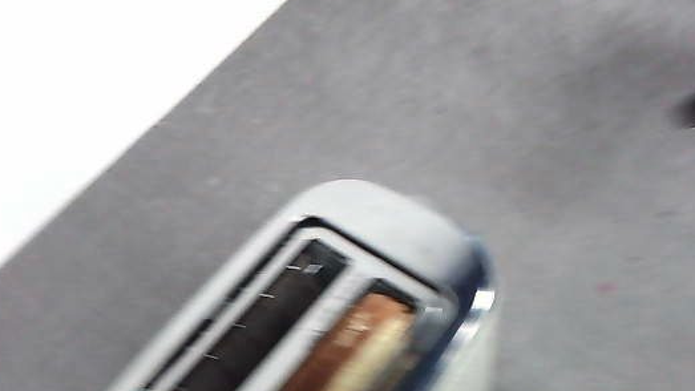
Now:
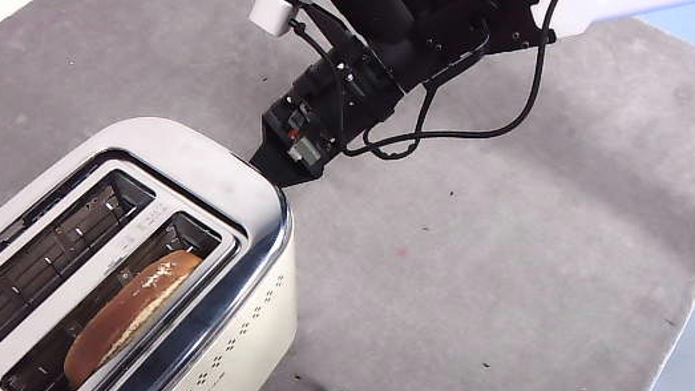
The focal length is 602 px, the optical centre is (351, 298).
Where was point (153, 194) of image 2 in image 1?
[349, 261]
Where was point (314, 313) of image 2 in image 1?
[505, 361]
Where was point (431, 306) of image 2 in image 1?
[648, 351]
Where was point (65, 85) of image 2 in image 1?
[251, 143]
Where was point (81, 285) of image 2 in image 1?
[281, 360]
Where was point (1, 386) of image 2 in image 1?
out of view
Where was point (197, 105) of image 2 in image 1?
[372, 148]
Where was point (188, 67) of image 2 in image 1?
[361, 109]
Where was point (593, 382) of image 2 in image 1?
out of view
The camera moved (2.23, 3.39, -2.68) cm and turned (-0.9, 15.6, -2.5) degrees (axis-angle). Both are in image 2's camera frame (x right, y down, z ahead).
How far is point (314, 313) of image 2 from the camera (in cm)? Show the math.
In image 1: (505, 361)
Lens distortion: small
Corrected for the turn = (505, 361) rotated by (0.9, -15.6, 2.5) degrees = (335, 353)
Disparity in y = 353 - 313 = 40 px
Pixels from centre = 353 - 298 = 55 px
Depth = (focal length * move down - pixels from centre * move ahead) / disparity = (602 * 3.39 - 55 * (-2.68)) / 40 = (2040.78 - (-147.4)) / 40 = 2188.18 / 40 = 54.7 cm
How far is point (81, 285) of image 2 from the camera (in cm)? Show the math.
In image 1: (281, 360)
Lens distortion: small
Corrected for the turn = (281, 360) rotated by (0.9, -15.6, 2.5) degrees = (103, 348)
Disparity in y = 348 - 285 = 63 px
Pixels from centre = 348 - 298 = 50 px
Depth = (focal length * move down - pixels from centre * move ahead) / disparity = (602 * 3.39 - 50 * (-2.68)) / 63 = (2040.78 - (-134)) / 63 = 2174.78 / 63 = 34.5 cm
